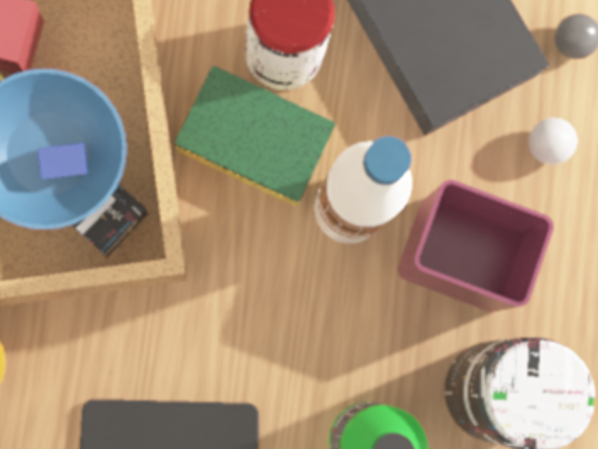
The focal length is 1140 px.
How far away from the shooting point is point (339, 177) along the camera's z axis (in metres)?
0.816

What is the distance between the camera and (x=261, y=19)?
860 millimetres

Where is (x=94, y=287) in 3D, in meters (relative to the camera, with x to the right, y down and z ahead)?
(-0.160, 0.049, 0.888)

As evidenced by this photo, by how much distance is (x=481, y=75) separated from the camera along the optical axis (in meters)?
0.952

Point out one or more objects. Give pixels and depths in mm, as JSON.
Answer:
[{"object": "can", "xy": [288, 29], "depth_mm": 860}, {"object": "box", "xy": [434, 9], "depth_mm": 957}, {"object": "jar", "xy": [520, 393], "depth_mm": 809}]

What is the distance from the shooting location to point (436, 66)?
0.950m

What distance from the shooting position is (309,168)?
0.941 m

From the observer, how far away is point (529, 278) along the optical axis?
2.934 feet

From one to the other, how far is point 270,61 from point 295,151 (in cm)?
8.3

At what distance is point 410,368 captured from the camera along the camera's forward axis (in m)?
0.956

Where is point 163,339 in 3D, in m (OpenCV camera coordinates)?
(-0.113, 0.096, 0.946)

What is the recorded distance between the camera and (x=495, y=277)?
38.11 inches
